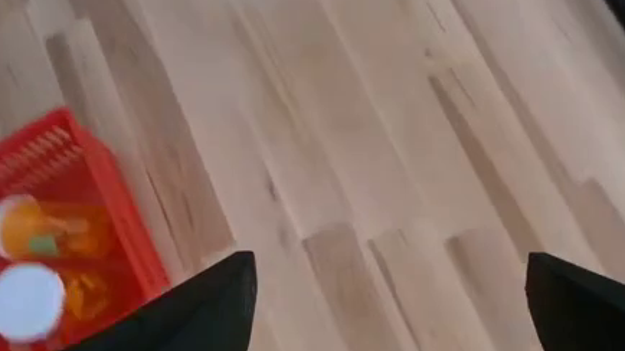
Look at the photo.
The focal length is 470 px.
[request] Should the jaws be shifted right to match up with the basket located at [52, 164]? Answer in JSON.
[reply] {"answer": false}
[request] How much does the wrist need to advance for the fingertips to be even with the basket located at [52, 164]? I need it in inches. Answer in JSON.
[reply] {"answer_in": 9}
